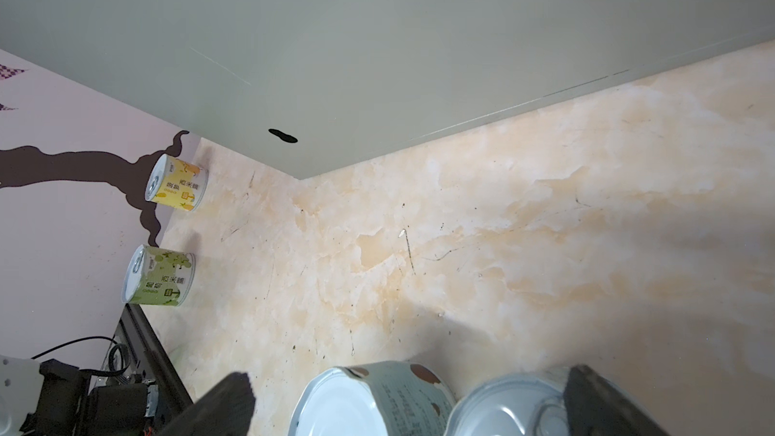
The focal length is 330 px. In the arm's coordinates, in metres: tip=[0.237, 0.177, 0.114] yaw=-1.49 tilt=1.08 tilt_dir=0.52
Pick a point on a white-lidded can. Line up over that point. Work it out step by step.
White-lidded can: at (367, 426)
Going straight down, the gripper lands at: (473, 381)
Error right in the image ≈ -0.055 m
Error up in the image ≈ -0.018 m
Image right, in the arm's axes = (cos(yaw), sin(yaw)) = (cos(-1.49), sin(-1.49)) = (0.081, -0.997)
Image up, in the arm's axes = (-sin(yaw), cos(yaw)) = (0.997, 0.081)
Move = error right × image right + error up × image up = -0.055 × (0.081, -0.997) + (-0.018) × (0.997, 0.081) = (-0.022, 0.053) m
Target = tip + move = (0.237, 0.177) + (-0.022, 0.053) = (0.215, 0.230) m
Length of the move = √((-0.022)² + 0.053²) = 0.057 m
Lined up before moving (within 0.02 m)? 0.057 ≥ 0.02, so no
